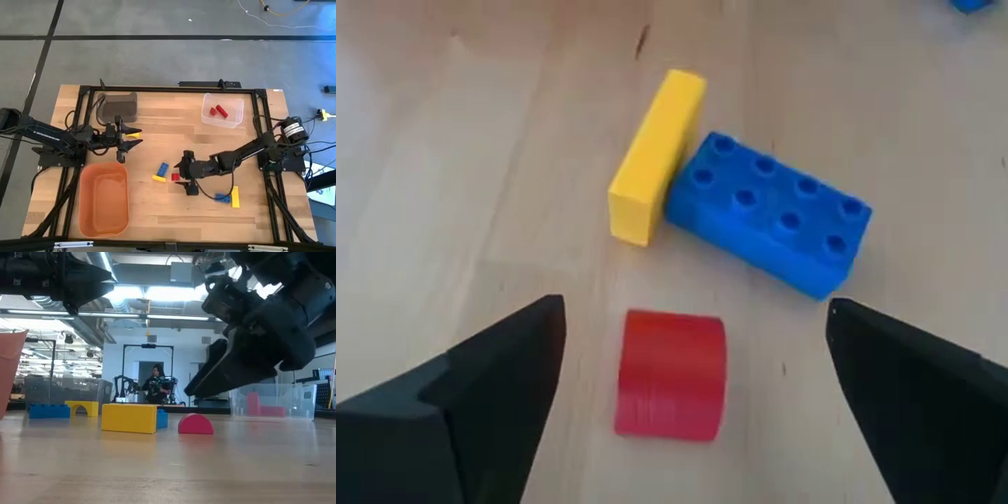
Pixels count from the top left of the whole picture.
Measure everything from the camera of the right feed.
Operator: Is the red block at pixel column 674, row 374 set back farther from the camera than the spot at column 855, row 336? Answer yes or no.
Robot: Yes.
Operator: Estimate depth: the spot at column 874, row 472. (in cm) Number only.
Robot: 14
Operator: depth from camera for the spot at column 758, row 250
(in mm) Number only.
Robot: 159
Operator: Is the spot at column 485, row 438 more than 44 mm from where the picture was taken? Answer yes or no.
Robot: Yes.
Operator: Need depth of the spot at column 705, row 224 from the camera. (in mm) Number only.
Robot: 163
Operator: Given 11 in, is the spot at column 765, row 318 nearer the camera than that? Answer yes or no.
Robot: Yes.
